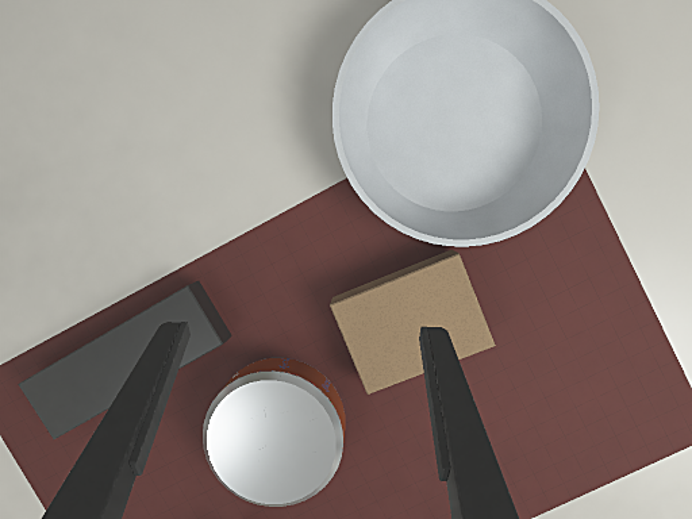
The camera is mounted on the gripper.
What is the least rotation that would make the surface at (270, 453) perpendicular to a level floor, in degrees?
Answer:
90°
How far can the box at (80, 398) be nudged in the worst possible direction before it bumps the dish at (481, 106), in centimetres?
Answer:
11.6 cm
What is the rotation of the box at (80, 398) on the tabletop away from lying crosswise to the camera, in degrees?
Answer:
30°
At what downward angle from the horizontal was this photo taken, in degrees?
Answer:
83°
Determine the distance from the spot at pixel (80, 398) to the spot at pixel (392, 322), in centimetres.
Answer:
20.0 cm
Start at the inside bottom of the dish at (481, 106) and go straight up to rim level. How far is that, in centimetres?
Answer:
3.3 cm
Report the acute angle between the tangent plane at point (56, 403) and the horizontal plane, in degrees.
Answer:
0°
